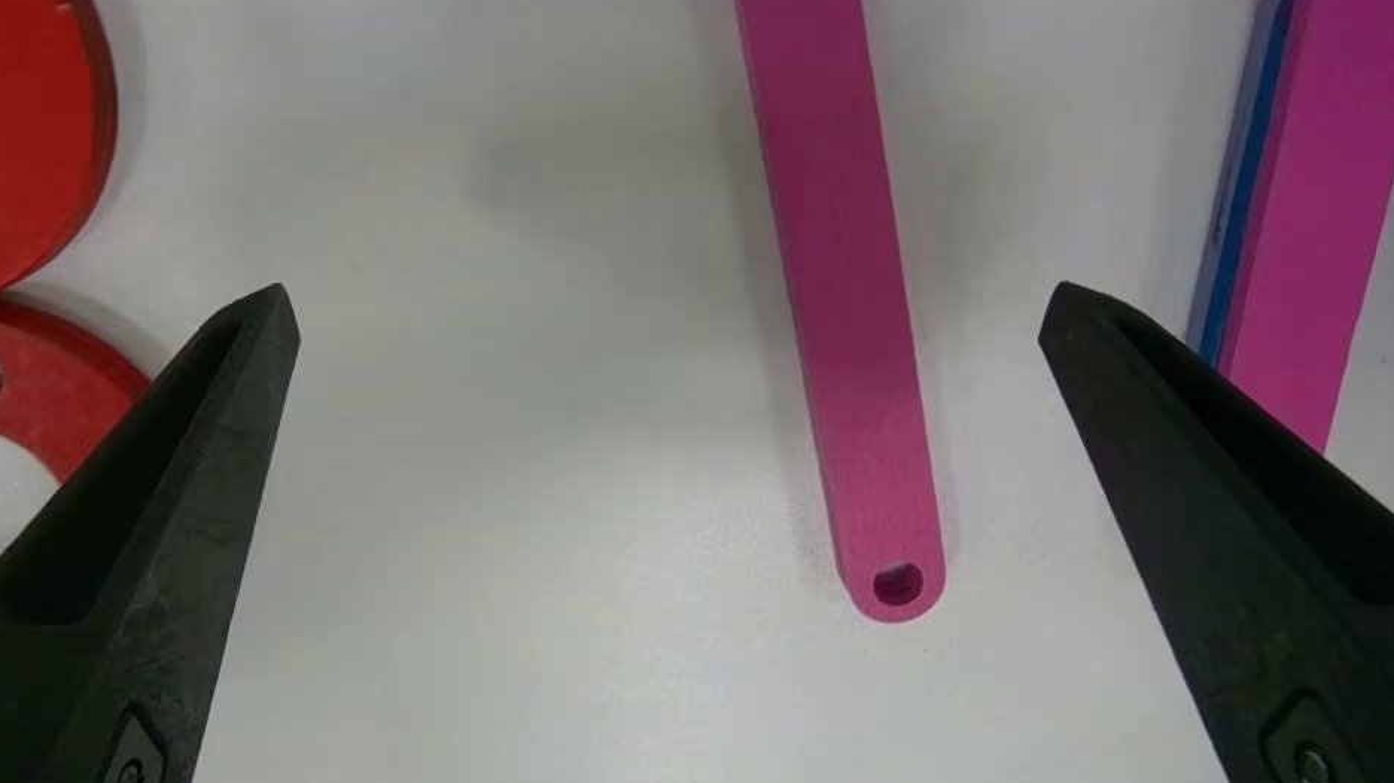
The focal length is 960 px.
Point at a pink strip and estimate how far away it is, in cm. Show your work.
Location: (837, 229)
Opposite edges: (780, 249), (899, 231)
Size in pixels = sqrt((899 - 780)^2 + (249 - 231)^2) = 120 px
Actual size: about 1.9 cm
Distance = focal length * actual size / size in pixels = 960 * 1.9 / 120 = 15.2 cm
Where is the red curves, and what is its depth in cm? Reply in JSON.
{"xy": [3, 49], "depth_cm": 13.8}
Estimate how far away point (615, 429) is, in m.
0.169
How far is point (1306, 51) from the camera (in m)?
0.141
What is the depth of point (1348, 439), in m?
0.173
